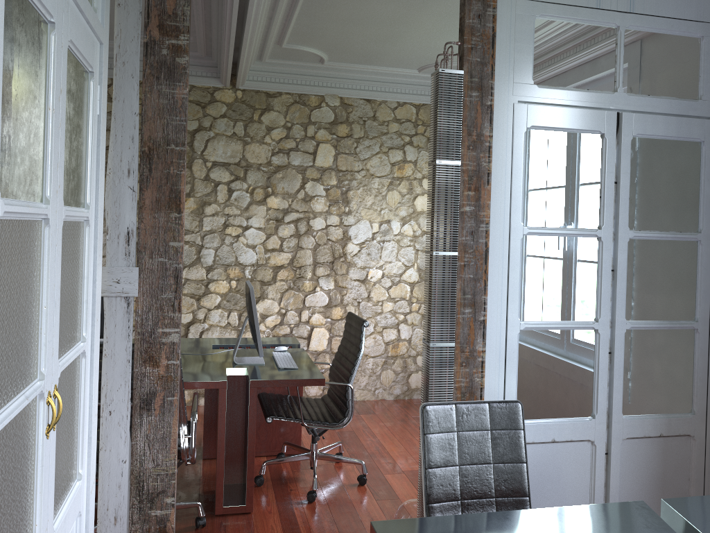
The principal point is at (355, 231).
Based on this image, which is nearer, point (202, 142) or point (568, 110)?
point (568, 110)

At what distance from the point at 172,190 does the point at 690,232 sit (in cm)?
243

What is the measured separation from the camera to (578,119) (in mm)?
2833

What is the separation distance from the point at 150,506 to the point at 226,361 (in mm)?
1342

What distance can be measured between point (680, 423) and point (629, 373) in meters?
0.37

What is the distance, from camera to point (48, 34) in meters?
1.52

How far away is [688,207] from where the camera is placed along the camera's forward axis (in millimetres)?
2987

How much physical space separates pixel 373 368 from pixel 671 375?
310 centimetres

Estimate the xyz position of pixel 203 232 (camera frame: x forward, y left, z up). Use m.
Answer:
(5.34, 1.32, -0.01)

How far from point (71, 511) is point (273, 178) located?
383 cm

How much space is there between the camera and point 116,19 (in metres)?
2.47

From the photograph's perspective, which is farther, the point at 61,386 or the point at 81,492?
the point at 81,492

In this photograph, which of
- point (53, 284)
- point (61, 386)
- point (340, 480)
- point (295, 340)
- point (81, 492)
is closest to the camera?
point (53, 284)

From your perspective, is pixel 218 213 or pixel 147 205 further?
pixel 218 213

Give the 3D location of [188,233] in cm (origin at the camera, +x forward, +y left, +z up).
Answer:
(531, 144, -1)

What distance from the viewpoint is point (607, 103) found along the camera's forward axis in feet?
9.40

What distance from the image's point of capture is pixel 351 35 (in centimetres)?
452

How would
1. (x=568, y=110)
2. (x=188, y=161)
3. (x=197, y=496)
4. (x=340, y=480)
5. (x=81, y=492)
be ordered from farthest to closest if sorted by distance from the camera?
(x=188, y=161) > (x=340, y=480) > (x=197, y=496) > (x=568, y=110) > (x=81, y=492)

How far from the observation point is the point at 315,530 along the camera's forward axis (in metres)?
3.21

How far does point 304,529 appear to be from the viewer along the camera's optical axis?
126 inches

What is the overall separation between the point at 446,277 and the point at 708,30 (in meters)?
1.78

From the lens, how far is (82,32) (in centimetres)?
182

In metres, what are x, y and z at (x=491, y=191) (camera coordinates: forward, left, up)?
(2.74, -0.61, 0.18)
